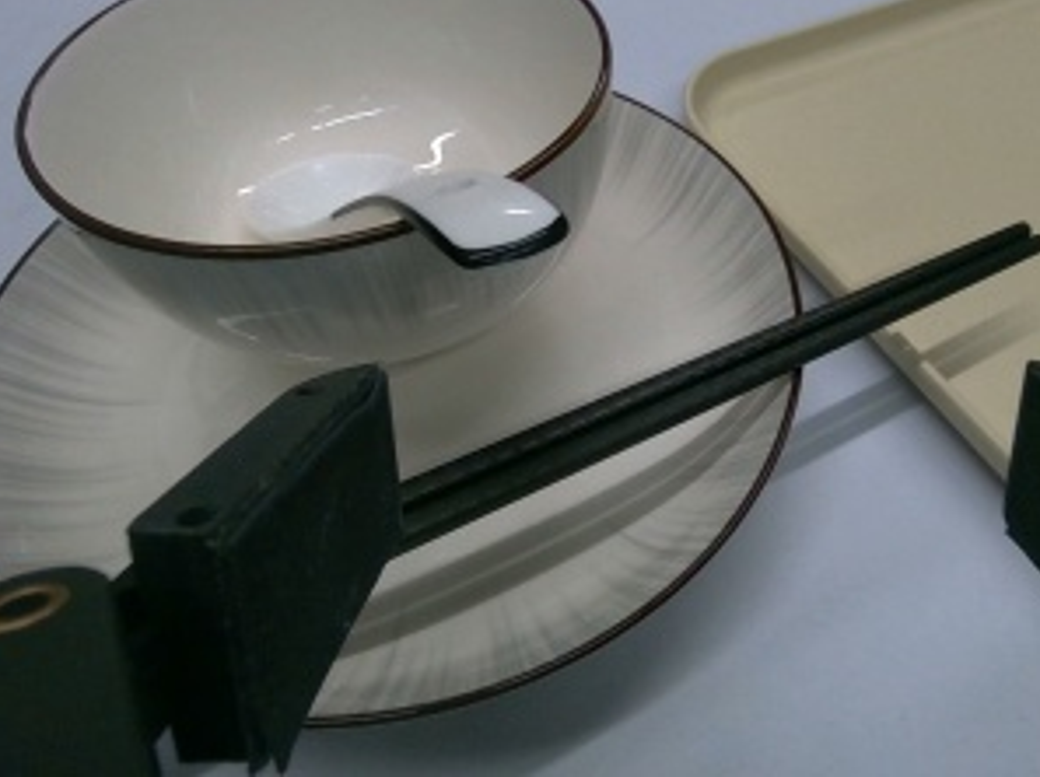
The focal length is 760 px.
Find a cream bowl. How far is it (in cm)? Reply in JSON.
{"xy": [320, 68], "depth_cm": 19.6}
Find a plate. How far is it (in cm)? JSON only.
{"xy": [99, 397], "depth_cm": 17.7}
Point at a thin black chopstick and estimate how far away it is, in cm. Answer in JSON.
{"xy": [614, 425], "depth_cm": 14.4}
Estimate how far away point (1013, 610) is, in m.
0.162
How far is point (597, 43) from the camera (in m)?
0.166
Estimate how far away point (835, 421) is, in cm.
18.9
